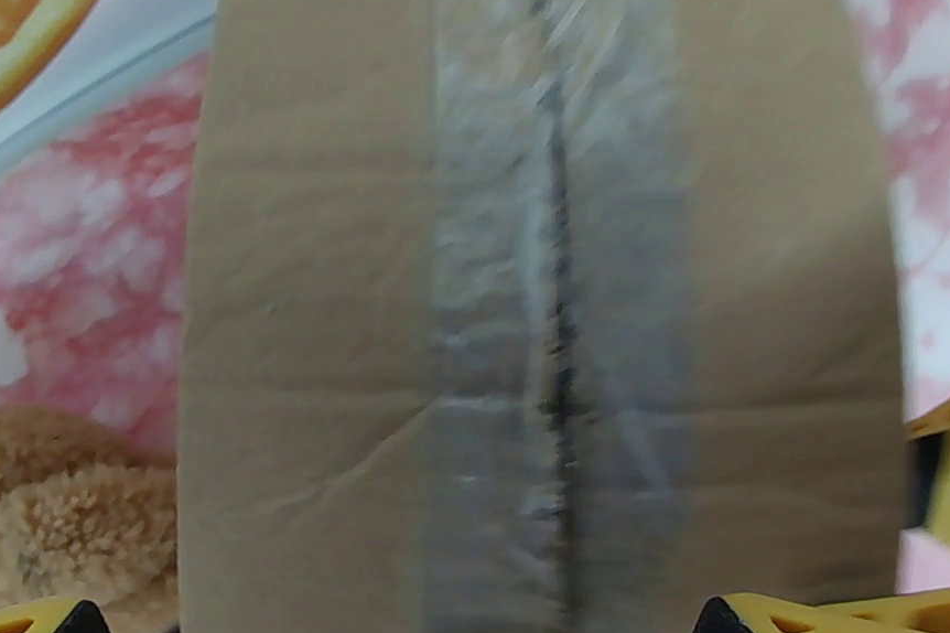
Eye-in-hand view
**Question:** To keep the brown plush bear in the shot while discarding one half, right or left, which half goes?
**Answer:** right

**Question:** Suppose the brown plush bear gets nudged to the left in the picture; would it end up more centred?
**Answer:** no

